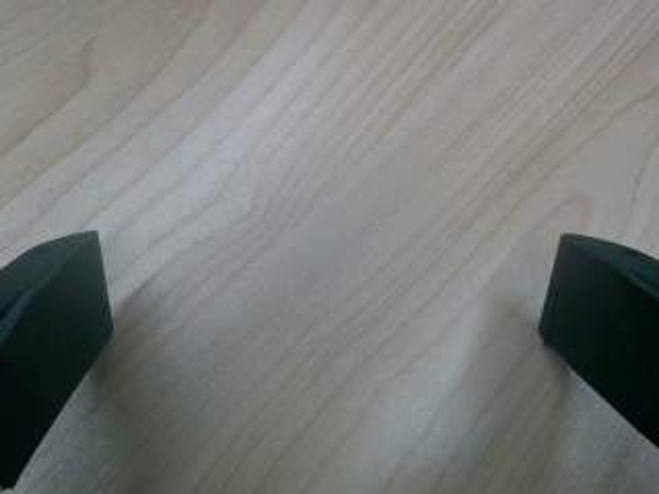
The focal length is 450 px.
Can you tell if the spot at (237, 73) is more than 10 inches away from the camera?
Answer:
No
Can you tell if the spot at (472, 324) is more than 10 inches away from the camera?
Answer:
No
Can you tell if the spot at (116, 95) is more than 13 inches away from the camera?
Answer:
No
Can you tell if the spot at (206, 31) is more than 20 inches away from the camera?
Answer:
No
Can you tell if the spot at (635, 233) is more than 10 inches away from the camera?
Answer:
No
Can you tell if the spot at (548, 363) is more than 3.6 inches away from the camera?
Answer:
Yes
